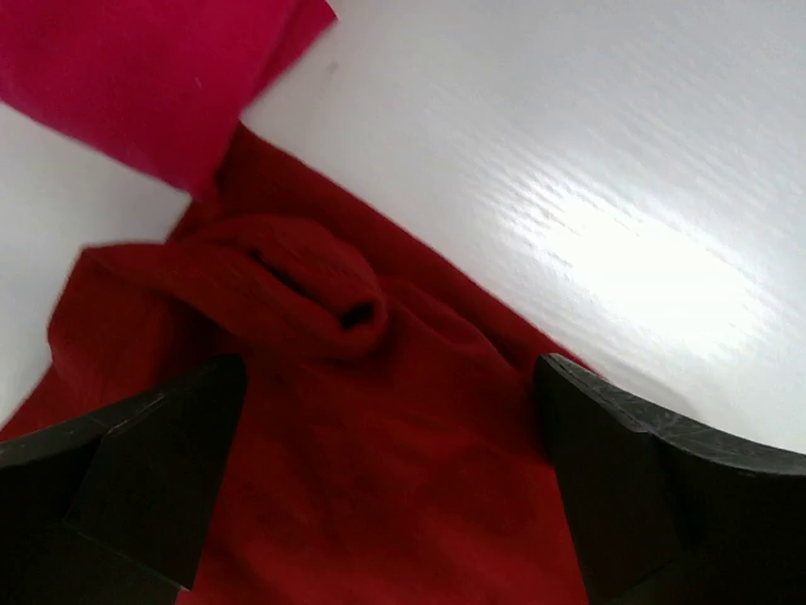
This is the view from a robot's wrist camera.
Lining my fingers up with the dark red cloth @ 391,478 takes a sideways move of 1 mm right.
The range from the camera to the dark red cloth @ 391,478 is 145 mm.
